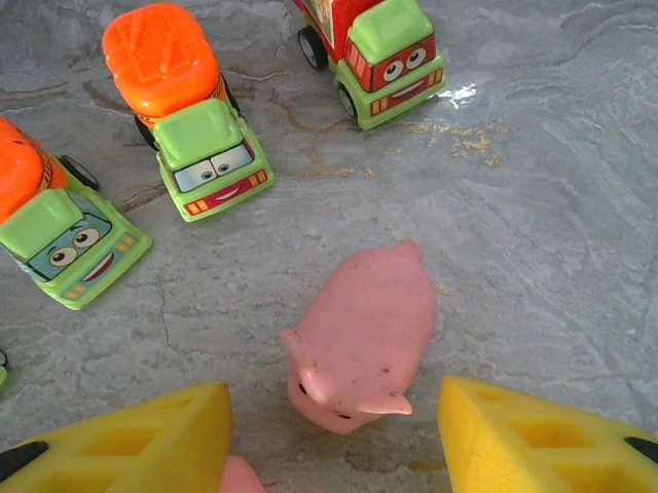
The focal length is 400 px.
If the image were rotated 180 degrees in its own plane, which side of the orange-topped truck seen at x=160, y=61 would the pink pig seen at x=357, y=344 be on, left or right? left
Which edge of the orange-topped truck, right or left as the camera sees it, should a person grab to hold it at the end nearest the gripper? right
